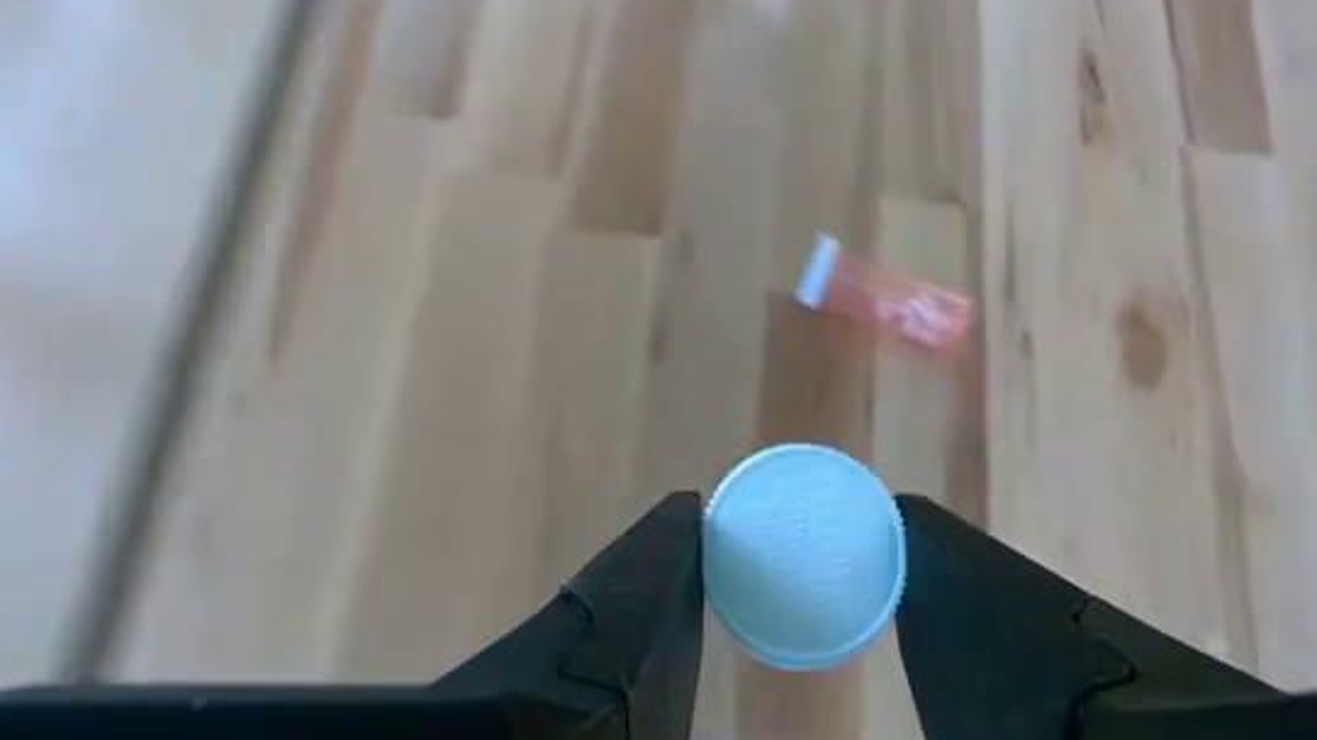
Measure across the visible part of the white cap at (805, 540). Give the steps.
Actual size ≈ 2.7 cm
Edges: (805, 444), (805, 670)
Apparent size = 670 - 444 = 226 px
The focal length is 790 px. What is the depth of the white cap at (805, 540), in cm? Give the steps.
Depth = focal length × actual size / apparent size = 790 × 2.7 / 226 = 9.4 cm
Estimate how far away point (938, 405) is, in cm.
29.7
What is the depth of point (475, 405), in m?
0.29
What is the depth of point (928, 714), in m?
0.09
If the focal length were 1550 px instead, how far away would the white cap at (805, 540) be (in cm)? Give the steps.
Depth = focal length × actual size / apparent size = 1550 × 2.7 / 226 = 18.5 cm
